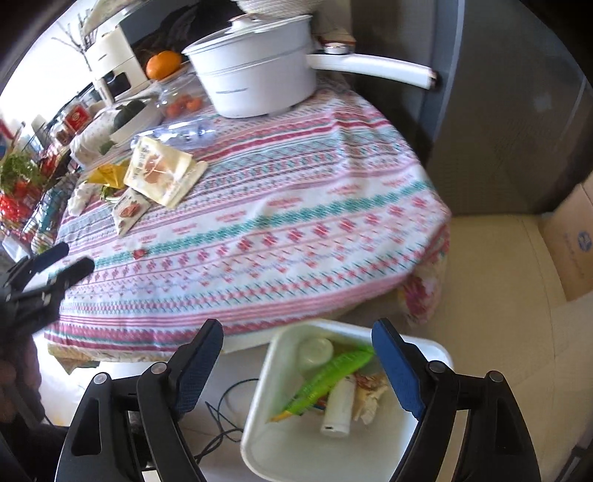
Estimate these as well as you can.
the green wrapper at column 334, row 375 depth value	11.2 inches
depth of the white bottle at column 339, row 408	13.3 inches
distance camera to the point at column 388, row 83	15.5 inches
measured depth of the white bin at column 259, row 426	8.9 inches
the point at column 170, row 138 depth estimate	12.2 inches
the green wrapper at column 334, row 375 to the white bottle at column 339, row 408 dist	4.6 inches
the point at column 348, row 364 camera distance	11.6 inches
the point at column 252, row 382 to the point at column 104, row 301 depth separation	8.7 inches
